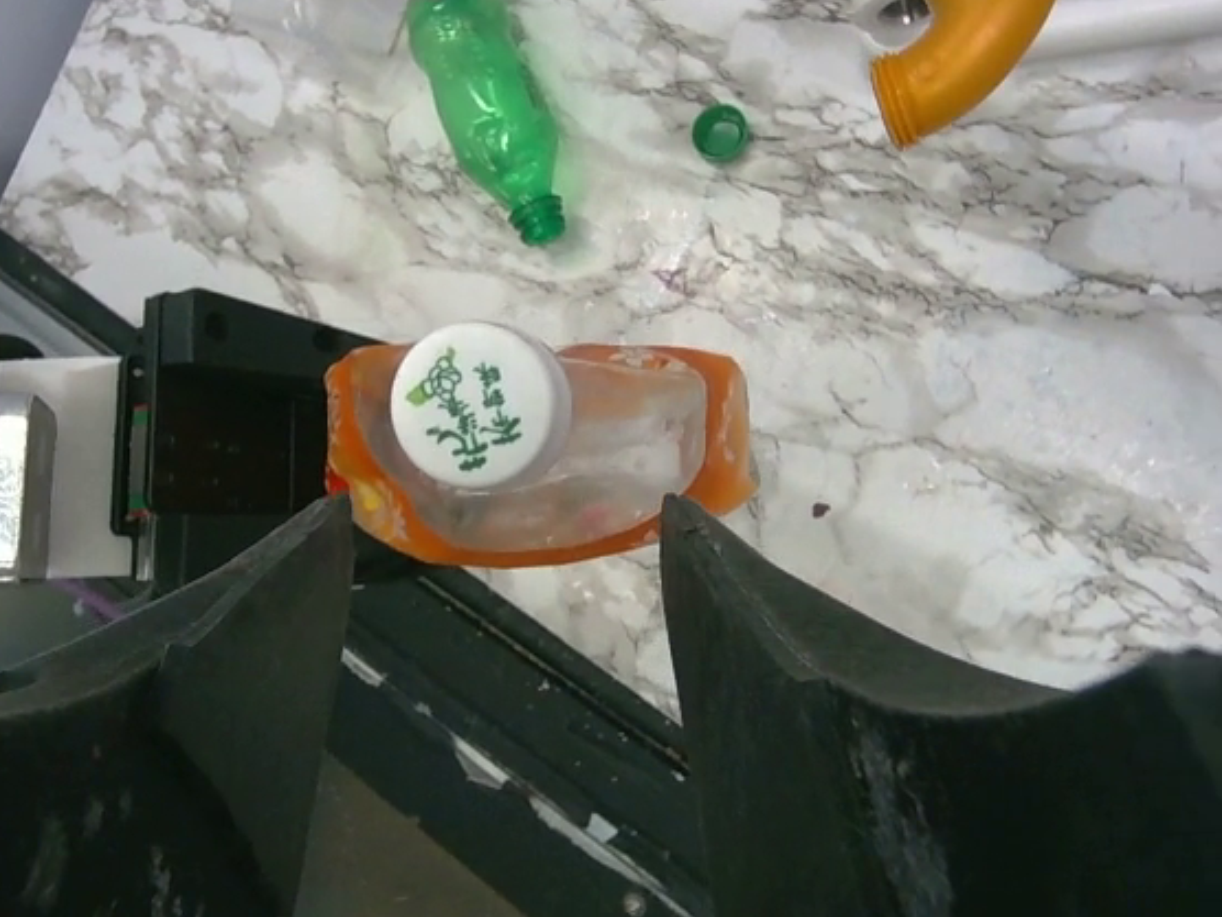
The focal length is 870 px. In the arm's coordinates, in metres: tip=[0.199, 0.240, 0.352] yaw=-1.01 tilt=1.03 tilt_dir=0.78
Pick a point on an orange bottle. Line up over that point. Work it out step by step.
Orange bottle: at (489, 447)
Where the gripper would land: (590, 514)
Gap right in the image ≈ -0.001 m
Gap up in the image ≈ 0.013 m
Image right, in the arm's axes = (cos(yaw), sin(yaw)) = (cos(-1.01), sin(-1.01)) = (0.532, -0.847)
Image up, in the arm's axes = (-sin(yaw), cos(yaw)) = (0.847, 0.532)
Move = gap right × image right + gap up × image up = -0.001 × (0.532, -0.847) + 0.013 × (0.847, 0.532) = (0.010, 0.008) m
Target = tip + move = (0.199, 0.240) + (0.010, 0.008) = (0.209, 0.248) m
Distance to move = √(0.010² + 0.008²) = 0.013 m
Lined up before moving (within 0.02 m)? 0.013 < 0.02, so yes
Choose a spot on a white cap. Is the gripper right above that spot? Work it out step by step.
White cap: at (482, 399)
Where the gripper would land: (590, 514)
Gap right in the image ≈ -0.002 m
Gap up in the image ≈ 0.020 m
Image right, in the arm's axes = (cos(yaw), sin(yaw)) = (cos(-1.01), sin(-1.01)) = (0.532, -0.847)
Image up, in the arm's axes = (-sin(yaw), cos(yaw)) = (0.847, 0.532)
Move = gap right × image right + gap up × image up = -0.002 × (0.532, -0.847) + 0.020 × (0.847, 0.532) = (0.016, 0.012) m
Target = tip + move = (0.199, 0.240) + (0.016, 0.012) = (0.215, 0.252) m
Distance to move = √(0.016² + 0.012²) = 0.02000 m
Lined up (within 0.02 m)? 0.02000 ≥ 0.02, so no
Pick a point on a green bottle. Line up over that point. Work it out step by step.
Green bottle: at (493, 111)
Where the gripper would land: (590, 514)
Gap right in the image ≈ -0.120 m
Gap up in the image ≈ 0.221 m
Image right, in the arm's axes = (cos(yaw), sin(yaw)) = (cos(-1.01), sin(-1.01)) = (0.532, -0.847)
Image up, in the arm's axes = (-sin(yaw), cos(yaw)) = (0.847, 0.532)
Move = gap right × image right + gap up × image up = -0.120 × (0.532, -0.847) + 0.221 × (0.847, 0.532) = (0.123, 0.219) m
Target = tip + move = (0.199, 0.240) + (0.123, 0.219) = (0.322, 0.459) m
Distance to move = √(0.123² + 0.219²) = 0.251 m
Lined up before moving (within 0.02 m)? 0.251 ≥ 0.02, so no
